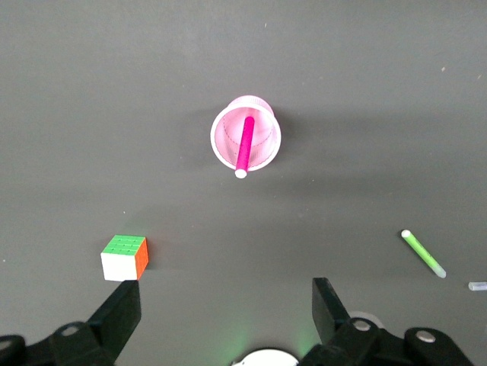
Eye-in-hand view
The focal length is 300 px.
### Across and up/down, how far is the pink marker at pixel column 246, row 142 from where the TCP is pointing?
10 mm to the right, 99 mm up

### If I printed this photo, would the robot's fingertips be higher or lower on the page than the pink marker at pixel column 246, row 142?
lower

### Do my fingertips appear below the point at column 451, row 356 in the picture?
no

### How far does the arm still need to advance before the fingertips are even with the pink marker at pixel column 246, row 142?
239 mm

